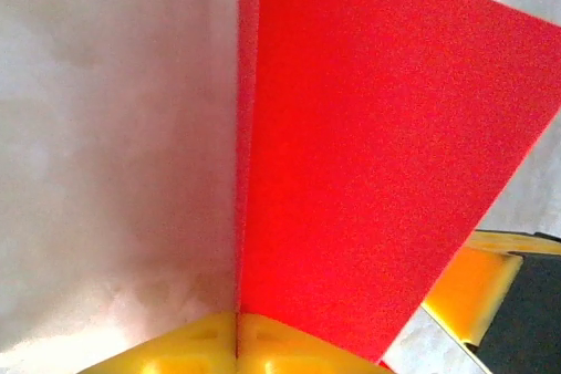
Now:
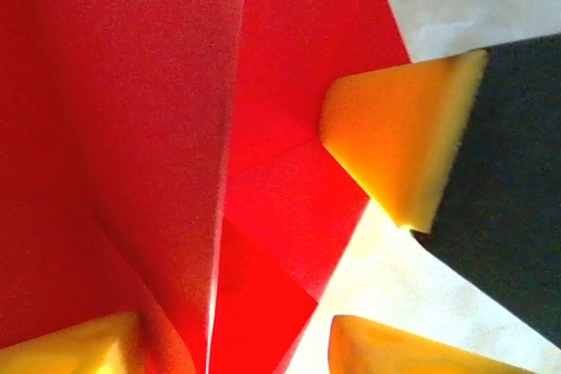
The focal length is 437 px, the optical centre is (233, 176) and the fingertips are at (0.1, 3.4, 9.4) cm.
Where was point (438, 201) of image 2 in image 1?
[486, 331]
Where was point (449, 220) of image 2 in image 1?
[490, 342]
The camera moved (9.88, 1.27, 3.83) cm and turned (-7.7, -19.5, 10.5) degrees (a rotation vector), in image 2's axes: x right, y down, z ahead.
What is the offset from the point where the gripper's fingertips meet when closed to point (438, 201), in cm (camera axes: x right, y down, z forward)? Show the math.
Same point in image 1: (486, 331)
Lens distortion: small
Corrected for the turn = (486, 331) rotated by (7.7, 19.5, -10.5) degrees = (758, 229)
Disparity in x = 758 - 438 = 320 px
Pixels from centre = 758 - 233 = 525 px
Depth = (focal length · move right - pixels from centre · move ahead) / disparity = (437 · 9.88 - 525 · 3.83) / 320 = (4317.56 - 2010.75) / 320 = 2306.81 / 320 = 7.2 cm
Right of the camera = (x - centre x) · depth / focal length = (438 - 233) · 7.2 / 437 = 3.4 cm
Down from the camera = (y - centre y) · depth / focal length = (201 - 176) · 7.2 / 437 = 0.4 cm
From the fingertips = (right, down, depth) - fingertips = (3.4, 0.4, 7.2) - (0.1, 3.4, 9.4) = (3.3, -3.0, -2.2) cm
Is that point where the fingertips would close? no
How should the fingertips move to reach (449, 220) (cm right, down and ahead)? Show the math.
Same point in image 1: (490, 342)
Lens distortion: small
Corrected for the turn = (490, 342) rotated by (7.7, 19.5, -10.5) degrees = (766, 243)
Disparity in x = 766 - 449 = 317 px
Pixels from centre = 766 - 233 = 533 px
Depth = (focal length · move right - pixels from centre · move ahead) / disparity = (437 · 9.88 - 533 · 3.83) / 317 = (4317.56 - 2041.39) / 317 = 2276.17 / 317 = 7.2 cm
Right of the camera = (x - centre x) · depth / focal length = (449 - 233) · 7.2 / 437 = 3.6 cm
Down from the camera = (y - centre y) · depth / focal length = (220 - 176) · 7.2 / 437 = 0.7 cm
From the fingertips = (right, down, depth) - fingertips = (3.6, 0.7, 7.2) - (0.1, 3.4, 9.4) = (3.5, -2.7, -2.2) cm
Is that point where the fingertips would close? no
